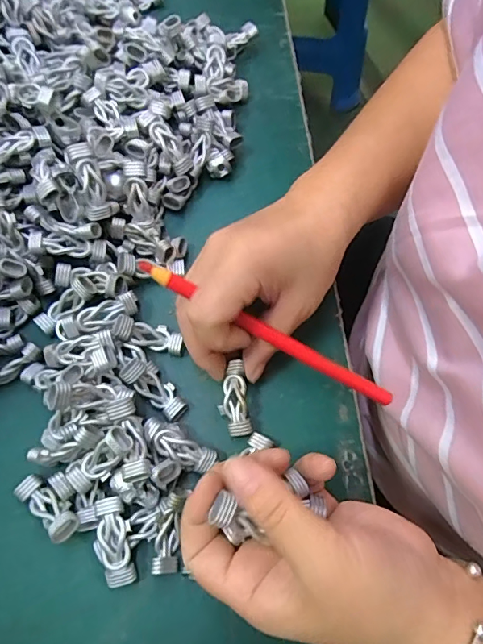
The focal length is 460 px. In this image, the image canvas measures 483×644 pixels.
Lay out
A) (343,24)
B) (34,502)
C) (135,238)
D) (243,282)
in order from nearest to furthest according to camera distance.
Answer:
(243,282) < (34,502) < (135,238) < (343,24)

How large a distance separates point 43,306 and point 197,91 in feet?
0.660

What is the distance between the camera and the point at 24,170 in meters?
0.314

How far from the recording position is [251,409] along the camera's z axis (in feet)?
0.940

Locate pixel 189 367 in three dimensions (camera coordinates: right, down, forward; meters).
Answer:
(-0.034, 0.030, 0.299)

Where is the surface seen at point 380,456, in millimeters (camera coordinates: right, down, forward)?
(116, 113, 371)

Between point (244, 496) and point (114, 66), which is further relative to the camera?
point (114, 66)

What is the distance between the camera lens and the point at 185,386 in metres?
0.294

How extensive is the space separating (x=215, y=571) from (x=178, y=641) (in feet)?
0.249

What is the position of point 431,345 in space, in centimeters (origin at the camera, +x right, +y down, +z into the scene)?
(10.6, 1.3, 24.9)

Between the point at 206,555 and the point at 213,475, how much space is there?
3.5 cm

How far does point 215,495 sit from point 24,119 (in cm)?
27.5

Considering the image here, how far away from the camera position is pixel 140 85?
1.131 feet

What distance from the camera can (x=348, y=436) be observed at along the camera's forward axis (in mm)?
281

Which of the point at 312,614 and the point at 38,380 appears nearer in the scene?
the point at 312,614

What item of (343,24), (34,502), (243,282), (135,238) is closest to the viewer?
(243,282)

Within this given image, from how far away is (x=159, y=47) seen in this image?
356 millimetres

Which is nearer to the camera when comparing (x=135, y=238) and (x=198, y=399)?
(x=198, y=399)

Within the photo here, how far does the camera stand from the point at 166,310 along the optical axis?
314 mm

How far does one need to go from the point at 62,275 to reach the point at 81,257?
0.017 m

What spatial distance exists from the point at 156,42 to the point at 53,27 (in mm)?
77

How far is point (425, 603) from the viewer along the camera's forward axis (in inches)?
6.65

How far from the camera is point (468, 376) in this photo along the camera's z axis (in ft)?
0.727
